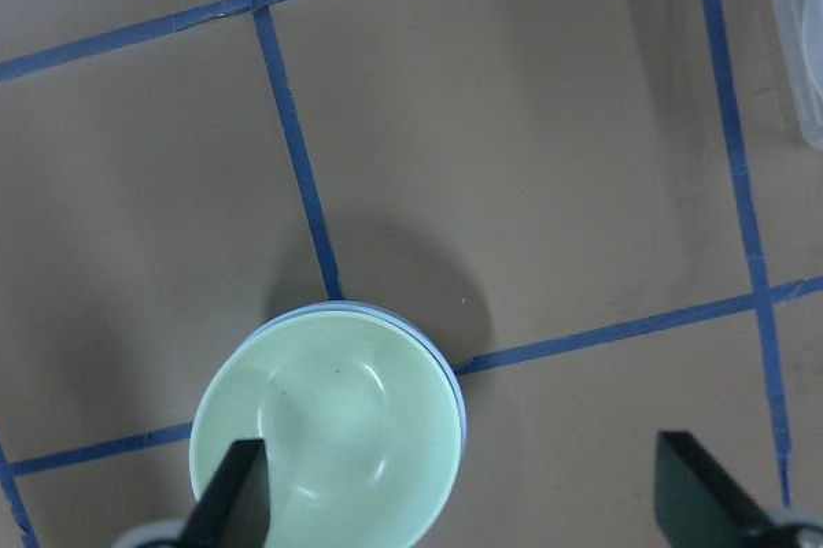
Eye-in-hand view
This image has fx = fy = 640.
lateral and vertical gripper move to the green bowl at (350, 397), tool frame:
Left 4.8 cm, down 7.3 cm
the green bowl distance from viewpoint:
38.2 cm
